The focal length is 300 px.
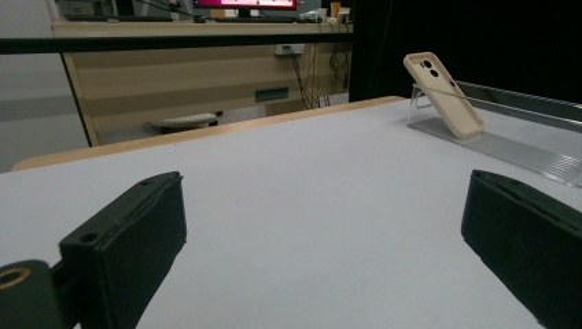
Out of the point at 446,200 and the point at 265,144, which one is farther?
the point at 265,144

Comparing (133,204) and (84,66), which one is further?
(84,66)

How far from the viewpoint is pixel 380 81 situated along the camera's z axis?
1562 millimetres

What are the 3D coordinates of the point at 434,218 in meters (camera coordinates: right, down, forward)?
(0.137, 0.052, 0.284)

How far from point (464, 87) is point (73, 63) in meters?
1.343

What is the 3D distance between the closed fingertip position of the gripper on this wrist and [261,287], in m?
0.128

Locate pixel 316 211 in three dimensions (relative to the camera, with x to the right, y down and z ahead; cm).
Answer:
(2.4, 4.6, 29.1)

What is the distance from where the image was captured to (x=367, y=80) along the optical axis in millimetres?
1592

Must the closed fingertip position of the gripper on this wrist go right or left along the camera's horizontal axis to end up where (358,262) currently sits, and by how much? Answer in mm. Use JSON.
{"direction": "right", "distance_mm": 43}

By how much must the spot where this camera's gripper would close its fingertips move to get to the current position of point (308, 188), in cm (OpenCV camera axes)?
(0.9, 1.9, 21.8)

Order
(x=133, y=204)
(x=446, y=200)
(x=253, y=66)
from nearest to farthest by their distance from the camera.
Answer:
(x=133, y=204) → (x=446, y=200) → (x=253, y=66)

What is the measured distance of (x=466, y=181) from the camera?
1.150 feet

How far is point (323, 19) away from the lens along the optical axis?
1677 mm

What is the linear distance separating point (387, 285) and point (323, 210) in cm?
9.9

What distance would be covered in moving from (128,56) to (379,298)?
1.383m

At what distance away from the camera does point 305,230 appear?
0.266 meters

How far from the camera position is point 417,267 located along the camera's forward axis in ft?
0.748

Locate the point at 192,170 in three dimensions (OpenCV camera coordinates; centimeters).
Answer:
(-12.1, 0.7, 36.4)

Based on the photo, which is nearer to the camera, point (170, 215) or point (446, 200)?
point (170, 215)

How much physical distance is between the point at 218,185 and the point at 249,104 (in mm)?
1355

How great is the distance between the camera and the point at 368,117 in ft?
1.864

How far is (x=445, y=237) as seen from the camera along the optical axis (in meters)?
0.260

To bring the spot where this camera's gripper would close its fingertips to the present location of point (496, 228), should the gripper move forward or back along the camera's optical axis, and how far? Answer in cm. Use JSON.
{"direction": "back", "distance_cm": 3.2}

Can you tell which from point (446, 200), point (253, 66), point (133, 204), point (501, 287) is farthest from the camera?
point (253, 66)

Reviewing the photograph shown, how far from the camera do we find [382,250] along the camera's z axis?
0.245 m

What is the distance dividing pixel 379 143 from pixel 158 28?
3.758 feet

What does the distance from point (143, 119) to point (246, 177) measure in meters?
1.235
